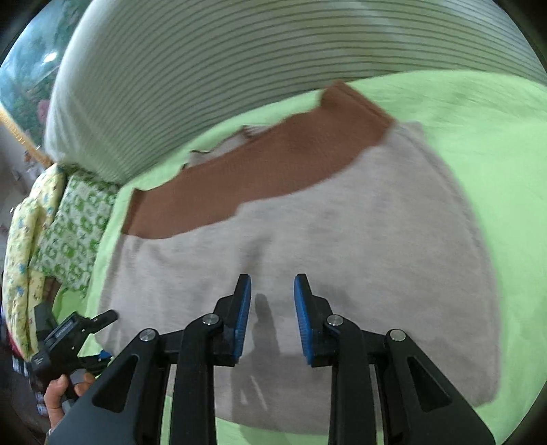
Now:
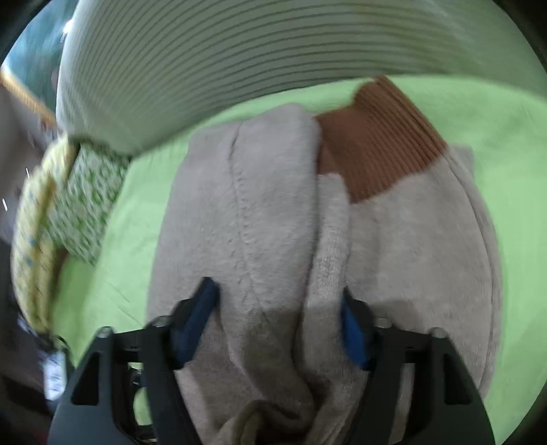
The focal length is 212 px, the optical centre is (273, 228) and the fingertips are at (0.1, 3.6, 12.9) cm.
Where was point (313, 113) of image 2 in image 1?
[289, 120]
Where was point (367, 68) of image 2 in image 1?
[329, 79]
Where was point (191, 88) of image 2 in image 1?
[182, 109]
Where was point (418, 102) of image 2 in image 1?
[372, 96]
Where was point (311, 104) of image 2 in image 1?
[287, 113]
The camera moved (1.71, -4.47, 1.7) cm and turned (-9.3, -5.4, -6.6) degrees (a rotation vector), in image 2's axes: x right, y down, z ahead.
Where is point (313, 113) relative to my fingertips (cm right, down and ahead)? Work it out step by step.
In image 1: (289, 120)
Lens distortion: large, but it mostly cancels out here
Without the rotation = (289, 120) rotated by (9.3, 5.4, 6.6) degrees = (328, 74)
Parallax in y = 74 − 113 = -39 px
Pixels from centre = 74 − 228 = -154 px
Depth = (focal length × move down − pixels from centre × move ahead) ÷ parallax = (212 × (-4.47) − (-154) × 1.7) ÷ (-39) = (-947.64 − (-261.8)) ÷ (-39) = -685.84 ÷ (-39) = 17.6 cm
Right of the camera ≈ 3.8 cm
Down from the camera ≈ -10.8 cm
Offset = (right, down, depth) − fingertips = (3.8, -10.8, 17.6) − (0.1, 3.6, 12.9) = (3.7, -14.4, 4.7) cm
Between the fingers? no
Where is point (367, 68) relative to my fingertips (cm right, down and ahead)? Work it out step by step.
In image 1: (329, 79)
Lens distortion: large, but it mostly cancels out here
Without the rotation = (329, 79) rotated by (9.3, 5.4, 6.6) degrees = (383, 24)
Parallax in y = 24 − 68 = -44 px
Pixels from centre = 24 − 228 = -204 px
Depth = (focal length × move down − pixels from centre × move ahead) ÷ parallax = (212 × (-4.47) − (-204) × 1.7) ÷ (-44) = (-947.64 − (-346.8)) ÷ (-44) = -600.84 ÷ (-44) = 13.7 cm
Right of the camera ≈ 8.5 cm
Down from the camera ≈ -14.5 cm
Offset = (right, down, depth) − fingertips = (8.5, -14.5, 13.7) − (0.1, 3.6, 12.9) = (8.4, -18.1, 0.8) cm
Between the fingers? no
